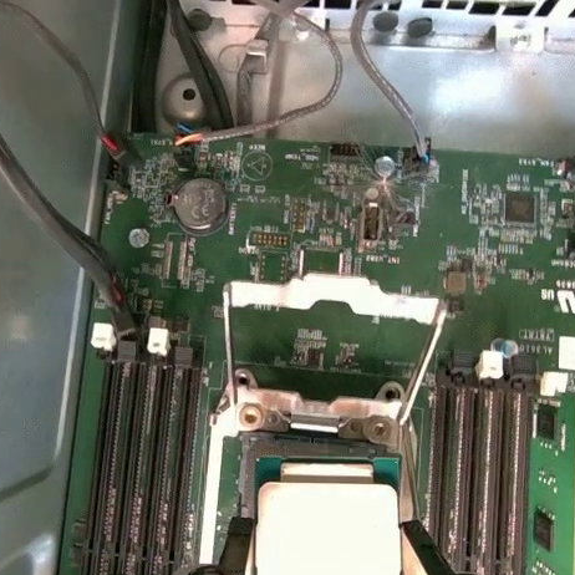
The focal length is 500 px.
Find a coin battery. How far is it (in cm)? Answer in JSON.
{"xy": [201, 202], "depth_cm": 18.9}
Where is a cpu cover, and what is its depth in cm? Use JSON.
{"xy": [335, 293], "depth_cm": 13.4}
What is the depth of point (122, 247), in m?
0.20
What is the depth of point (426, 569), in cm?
11.3
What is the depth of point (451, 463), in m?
0.18
